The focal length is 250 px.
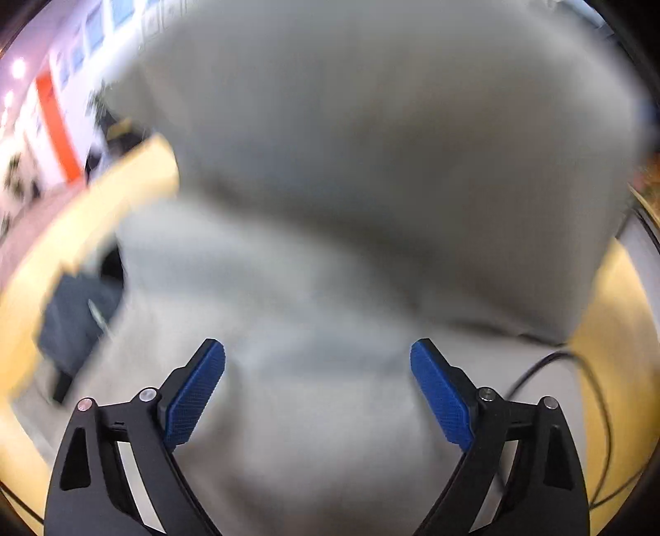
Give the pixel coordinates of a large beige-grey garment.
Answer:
(330,371)

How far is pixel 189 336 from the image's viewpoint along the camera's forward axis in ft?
0.573

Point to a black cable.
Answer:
(607, 420)

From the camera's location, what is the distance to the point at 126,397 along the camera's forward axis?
13.7cm

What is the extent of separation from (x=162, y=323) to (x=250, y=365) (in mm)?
92

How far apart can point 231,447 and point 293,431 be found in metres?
0.042

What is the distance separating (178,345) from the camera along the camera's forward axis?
16.9 centimetres

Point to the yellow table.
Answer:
(611, 330)

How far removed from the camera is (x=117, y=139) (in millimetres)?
1578

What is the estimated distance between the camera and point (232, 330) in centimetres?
17.9

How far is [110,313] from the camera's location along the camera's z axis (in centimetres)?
19.4

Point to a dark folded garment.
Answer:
(78, 322)

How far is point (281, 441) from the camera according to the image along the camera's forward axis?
126mm

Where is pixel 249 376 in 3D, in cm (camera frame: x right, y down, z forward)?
(-4.5, 7.0, 15.5)

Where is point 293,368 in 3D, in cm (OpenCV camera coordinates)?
(-1.6, 6.5, 15.9)

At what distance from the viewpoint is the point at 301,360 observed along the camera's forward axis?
0.163 m
